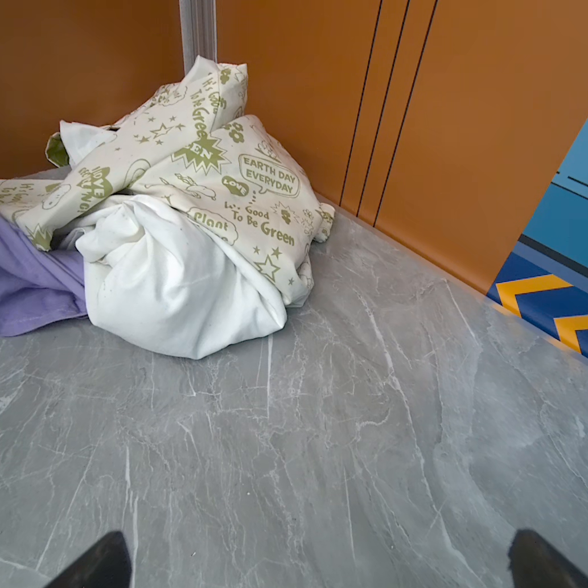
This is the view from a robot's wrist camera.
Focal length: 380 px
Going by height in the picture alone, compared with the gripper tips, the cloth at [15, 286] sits higher.
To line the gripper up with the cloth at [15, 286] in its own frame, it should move 28.1 centimeters left and 3.9 centimeters down.
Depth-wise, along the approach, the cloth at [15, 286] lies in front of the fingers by 27.9 centimeters.
